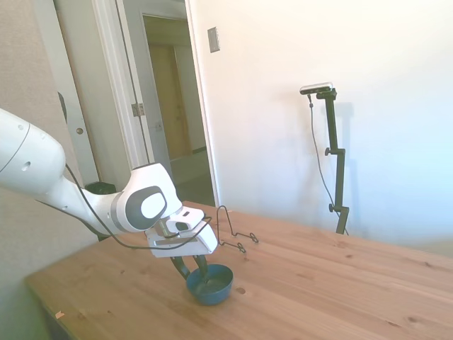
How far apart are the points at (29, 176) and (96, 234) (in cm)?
25.7
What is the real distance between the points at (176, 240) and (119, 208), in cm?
19.2
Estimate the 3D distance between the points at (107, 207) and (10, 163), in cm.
22.3
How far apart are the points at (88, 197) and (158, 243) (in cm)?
22.2
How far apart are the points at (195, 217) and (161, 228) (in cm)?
8.8
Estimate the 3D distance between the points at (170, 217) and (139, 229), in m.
0.097
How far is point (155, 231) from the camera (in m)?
0.749
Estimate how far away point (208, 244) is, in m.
0.671
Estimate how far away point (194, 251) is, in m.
0.701
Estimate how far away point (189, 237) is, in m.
0.695
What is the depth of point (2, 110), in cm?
41.6
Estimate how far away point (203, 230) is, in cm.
67.3
